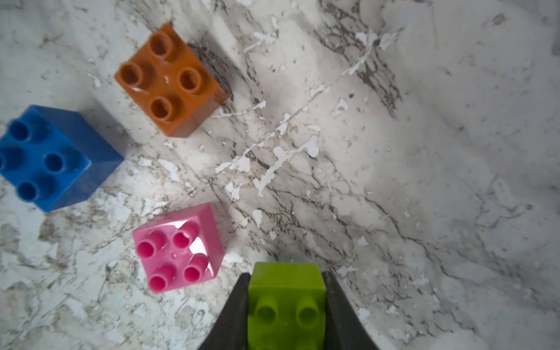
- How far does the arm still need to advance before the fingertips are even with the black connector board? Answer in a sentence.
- I can't tell, because I don't see any black connector board.
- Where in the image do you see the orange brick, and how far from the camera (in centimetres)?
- 169,80, 8.3 centimetres
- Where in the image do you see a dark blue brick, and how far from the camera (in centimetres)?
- 51,157, 8.1 centimetres
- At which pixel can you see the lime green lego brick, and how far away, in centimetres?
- 286,291, 7.5 centimetres
